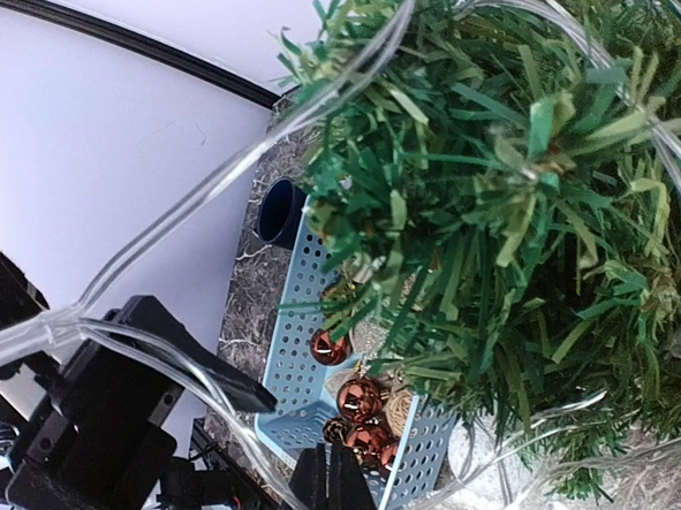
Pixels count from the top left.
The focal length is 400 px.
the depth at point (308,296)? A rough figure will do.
About 18 inches
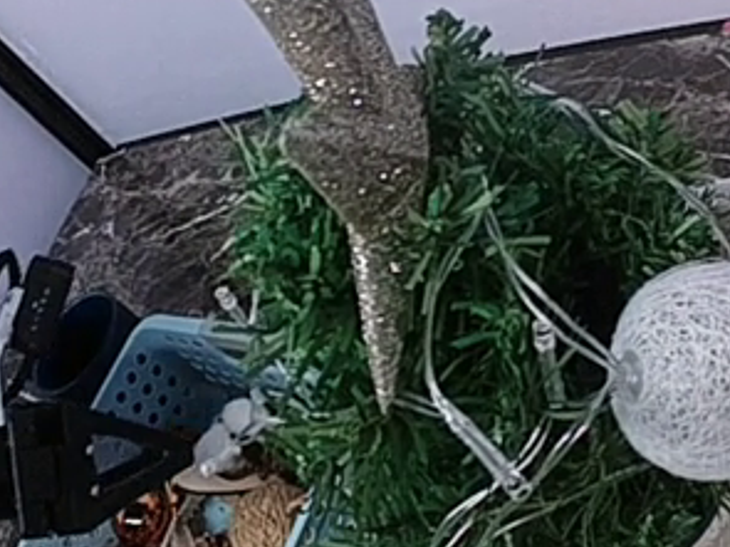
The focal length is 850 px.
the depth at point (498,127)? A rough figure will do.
About 9 inches
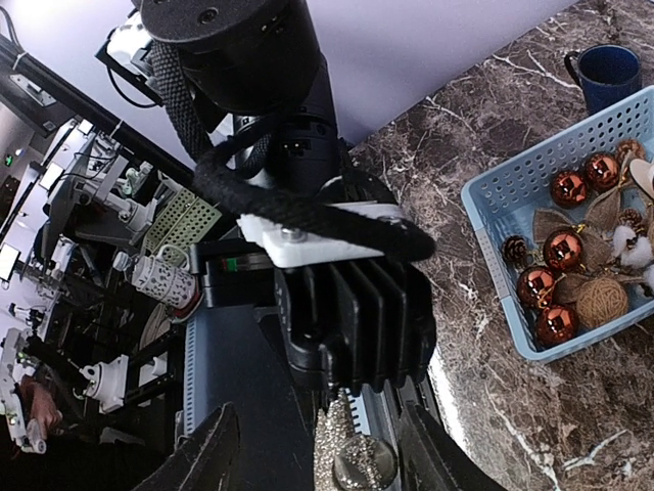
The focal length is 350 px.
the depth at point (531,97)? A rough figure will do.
About 18 inches
